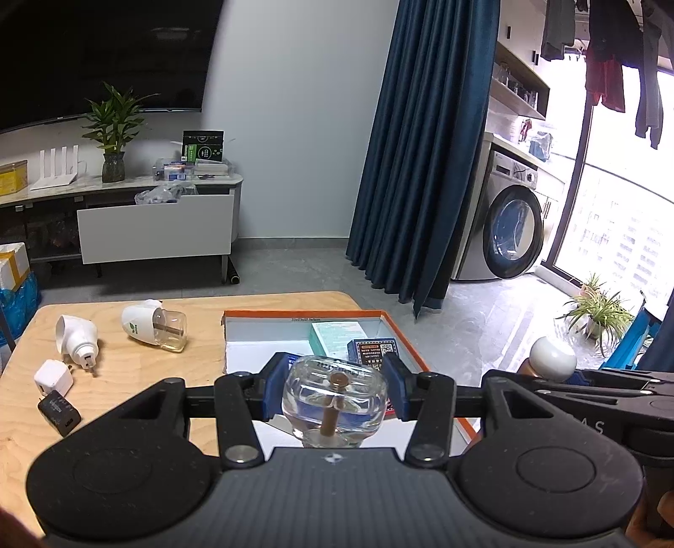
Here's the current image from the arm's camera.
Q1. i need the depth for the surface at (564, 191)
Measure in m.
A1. ~1.580 m

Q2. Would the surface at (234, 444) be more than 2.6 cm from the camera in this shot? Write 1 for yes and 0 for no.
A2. 1

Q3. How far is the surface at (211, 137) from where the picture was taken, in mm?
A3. ~1065 mm

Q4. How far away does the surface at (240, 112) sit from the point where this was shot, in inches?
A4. ~43.6 in

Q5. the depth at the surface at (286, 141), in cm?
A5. ~124.4 cm

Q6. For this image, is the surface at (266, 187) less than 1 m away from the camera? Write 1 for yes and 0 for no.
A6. 0

